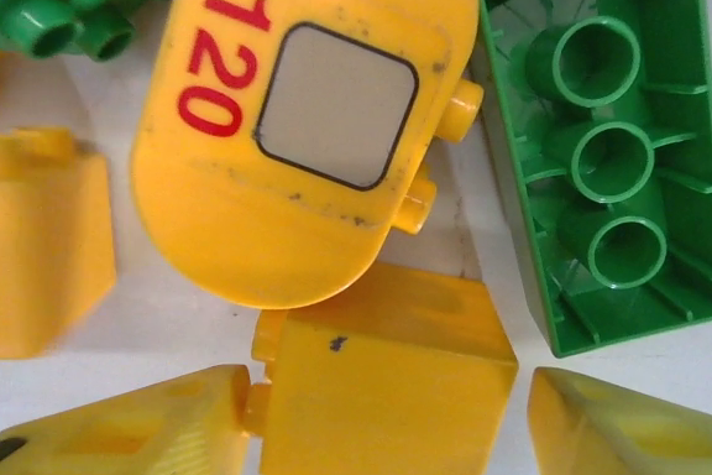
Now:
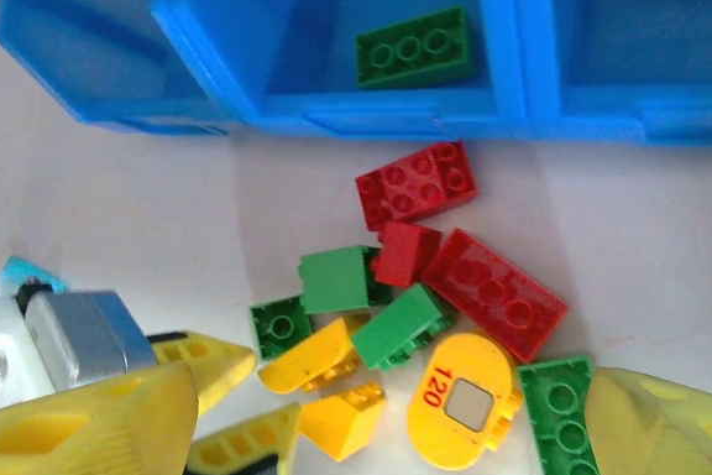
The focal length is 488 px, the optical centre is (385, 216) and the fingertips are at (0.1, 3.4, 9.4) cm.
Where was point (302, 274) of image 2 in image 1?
out of view
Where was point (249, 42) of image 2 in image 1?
out of view
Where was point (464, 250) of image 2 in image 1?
out of view
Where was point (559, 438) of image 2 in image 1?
[580, 173]
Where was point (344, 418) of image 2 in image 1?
out of view
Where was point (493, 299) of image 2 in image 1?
out of view
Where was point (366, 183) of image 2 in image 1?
out of view
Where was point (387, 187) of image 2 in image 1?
out of view
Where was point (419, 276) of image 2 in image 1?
out of view
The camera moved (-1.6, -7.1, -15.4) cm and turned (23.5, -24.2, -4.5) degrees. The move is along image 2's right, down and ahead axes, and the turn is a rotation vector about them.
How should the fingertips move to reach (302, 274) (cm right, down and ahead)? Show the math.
In image 1: out of view, so can't triangulate
Depth by eye ≈ 26.4 cm
Right of the camera = (x − centre x) × depth / focal length = (302 − 385) × 26.4 / 488 = -4.5 cm
Down from the camera = (y − centre y) × depth / focal length = (274 − 216) × 26.4 / 488 = 3.1 cm
Offset = (right, down, depth) − fingertips = (-4.5, 3.1, 26.4) − (0.1, 3.4, 9.4) = (-4.6, -0.3, 17.0) cm
Between the fingers? no
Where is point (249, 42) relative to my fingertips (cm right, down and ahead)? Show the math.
In image 1: out of view, so can't triangulate
Depth by eye ≈ 24.6 cm
Right of the camera = (x − centre x) × depth / focal length = (249 − 385) × 24.6 / 488 = -6.9 cm
Down from the camera = (y − centre y) × depth / focal length = (42 − 216) × 24.6 / 488 = -8.8 cm
Offset = (right, down, depth) − fingertips = (-6.9, -8.8, 24.6) − (0.1, 3.4, 9.4) = (-7.0, -12.2, 15.2) cm
Between the fingers? no
